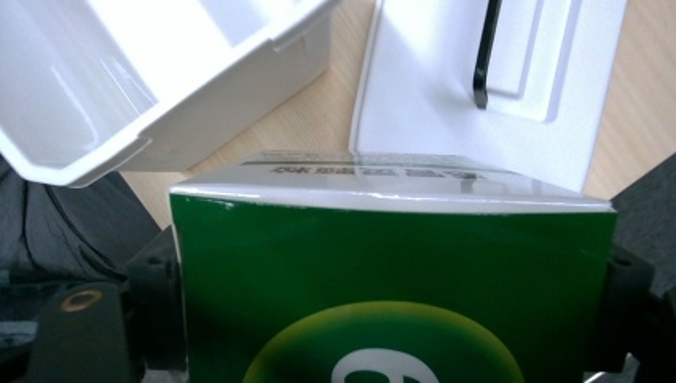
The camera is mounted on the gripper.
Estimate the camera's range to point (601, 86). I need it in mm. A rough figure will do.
Measured from the camera, point (601, 86) is 253mm away.
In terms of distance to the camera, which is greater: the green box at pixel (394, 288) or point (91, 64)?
Depth comparison of the green box at pixel (394, 288) and point (91, 64): the farther is point (91, 64).
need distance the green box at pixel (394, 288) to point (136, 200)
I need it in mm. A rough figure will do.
The estimated distance from point (136, 200) to the green box at pixel (394, 288) is 301mm.
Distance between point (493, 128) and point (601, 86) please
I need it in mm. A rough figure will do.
Point (493, 128) and point (601, 86) are 87mm apart.
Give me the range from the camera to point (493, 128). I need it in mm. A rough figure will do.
The estimated depth of point (493, 128) from the camera is 251mm.
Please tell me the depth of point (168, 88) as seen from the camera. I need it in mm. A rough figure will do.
The camera sees point (168, 88) at a depth of 279mm.
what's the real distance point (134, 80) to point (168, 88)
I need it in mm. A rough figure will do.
The segment joining point (134, 80) and point (168, 88) has a length of 28mm.
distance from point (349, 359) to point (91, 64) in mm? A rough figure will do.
Going straight from point (349, 359) to point (91, 64) covers 327mm.
